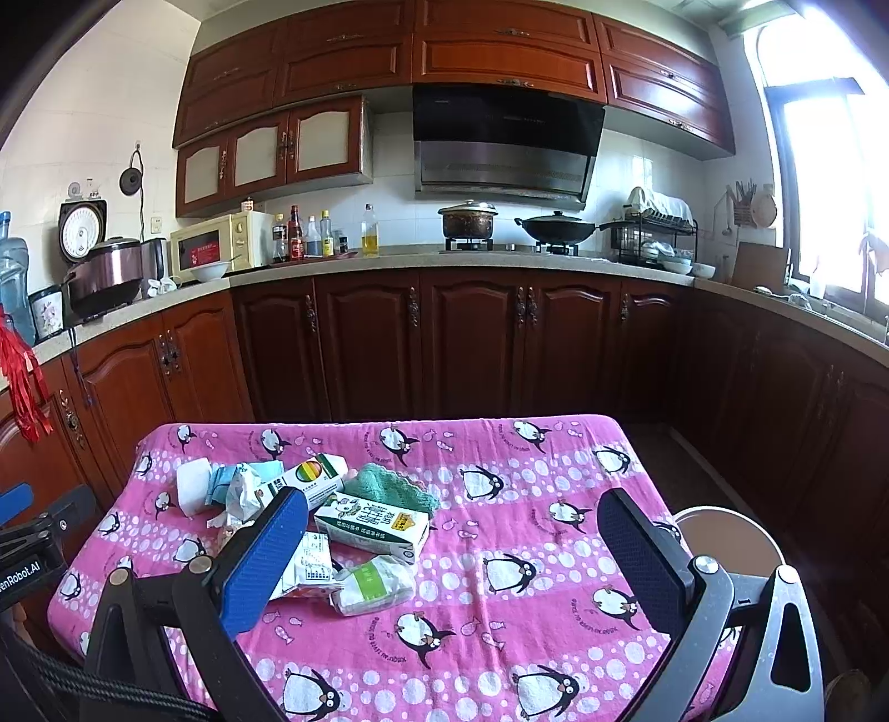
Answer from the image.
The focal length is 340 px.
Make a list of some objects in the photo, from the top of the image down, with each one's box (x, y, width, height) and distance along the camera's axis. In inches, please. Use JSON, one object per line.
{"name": "black range hood", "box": [413, 84, 192, 125], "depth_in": 51.0}
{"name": "brown cooking pot", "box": [438, 200, 60, 40], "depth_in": 50.4}
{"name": "black wok", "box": [515, 211, 81, 34], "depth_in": 51.6}
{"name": "black dish rack", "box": [599, 214, 100, 53], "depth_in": 61.6}
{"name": "white green box", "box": [256, 454, 92, 56], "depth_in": 15.1}
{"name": "white tissue roll", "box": [177, 458, 34, 60], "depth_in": 15.3}
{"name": "green cloth", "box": [343, 463, 97, 56], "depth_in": 15.1}
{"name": "white plastic packet", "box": [207, 463, 56, 86], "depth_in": 12.8}
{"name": "white green box", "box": [314, 492, 115, 72], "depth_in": 13.2}
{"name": "white plastic packet", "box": [270, 532, 73, 68], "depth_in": 10.7}
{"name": "white plastic packet", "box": [331, 555, 85, 61], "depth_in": 11.3}

